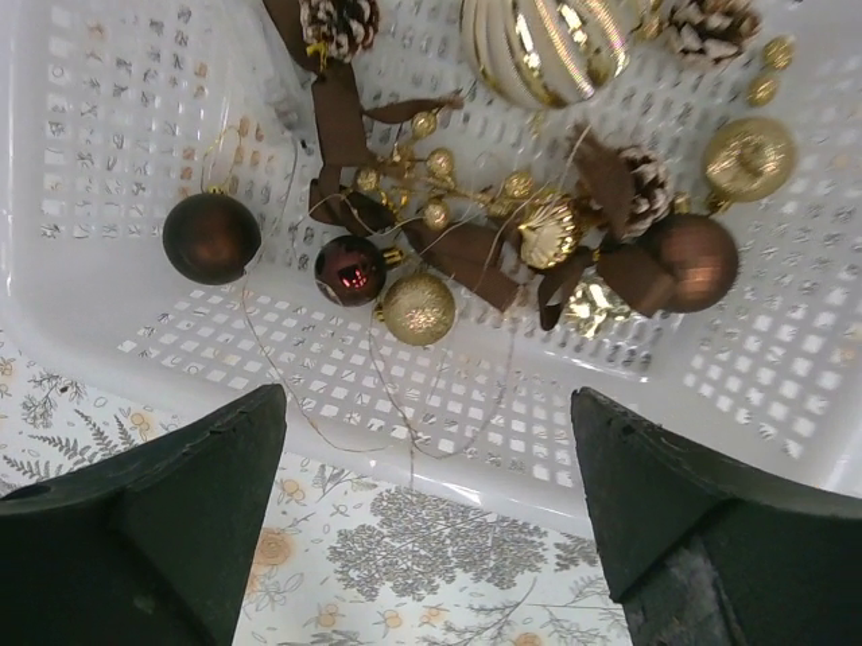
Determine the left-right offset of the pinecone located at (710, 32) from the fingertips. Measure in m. right 0.120 meters
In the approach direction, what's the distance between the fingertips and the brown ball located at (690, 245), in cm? 10.0 centimeters
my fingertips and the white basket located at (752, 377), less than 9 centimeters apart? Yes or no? no
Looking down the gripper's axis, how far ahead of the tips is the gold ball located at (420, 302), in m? 0.098 meters
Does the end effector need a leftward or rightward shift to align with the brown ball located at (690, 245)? right
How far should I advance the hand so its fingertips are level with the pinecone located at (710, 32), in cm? 16.0 centimeters
